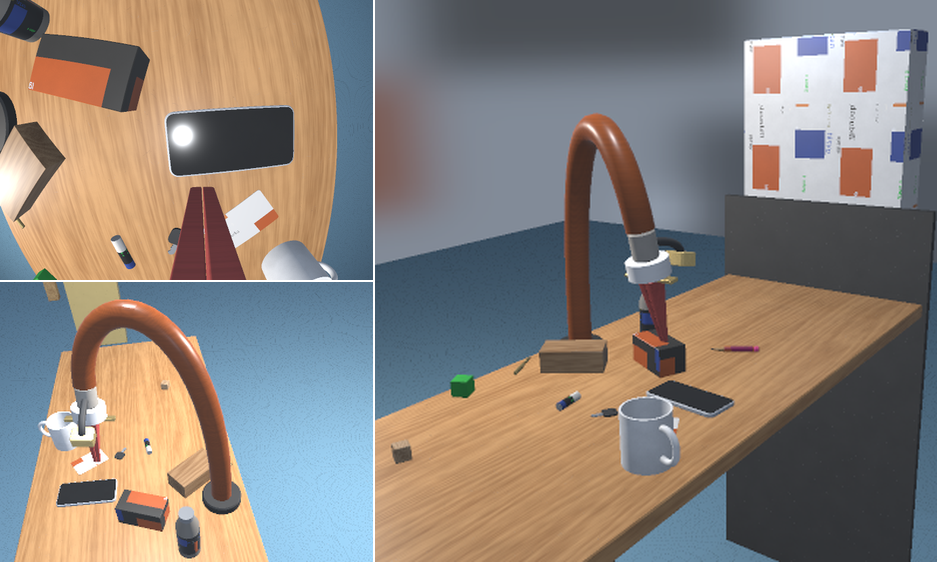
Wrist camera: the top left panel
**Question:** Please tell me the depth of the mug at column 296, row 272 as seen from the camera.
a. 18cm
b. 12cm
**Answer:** a

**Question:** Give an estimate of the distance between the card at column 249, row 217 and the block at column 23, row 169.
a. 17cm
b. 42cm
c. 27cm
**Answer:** c

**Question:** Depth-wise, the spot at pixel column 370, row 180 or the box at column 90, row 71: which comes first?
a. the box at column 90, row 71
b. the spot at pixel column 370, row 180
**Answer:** a

